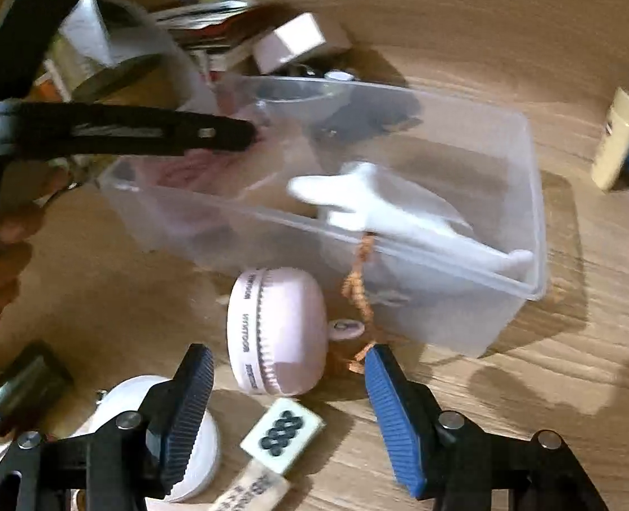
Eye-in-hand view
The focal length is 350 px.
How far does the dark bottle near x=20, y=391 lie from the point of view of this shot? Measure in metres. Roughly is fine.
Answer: About 0.14m from the camera.
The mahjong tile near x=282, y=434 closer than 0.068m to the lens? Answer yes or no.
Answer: No.
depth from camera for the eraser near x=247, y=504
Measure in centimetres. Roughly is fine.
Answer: About 12cm from the camera.
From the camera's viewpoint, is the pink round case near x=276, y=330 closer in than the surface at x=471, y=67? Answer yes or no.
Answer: Yes.
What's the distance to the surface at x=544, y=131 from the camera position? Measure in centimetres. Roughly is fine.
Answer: Around 28cm.
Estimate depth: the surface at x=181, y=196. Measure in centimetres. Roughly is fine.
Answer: Somewhere near 17cm.
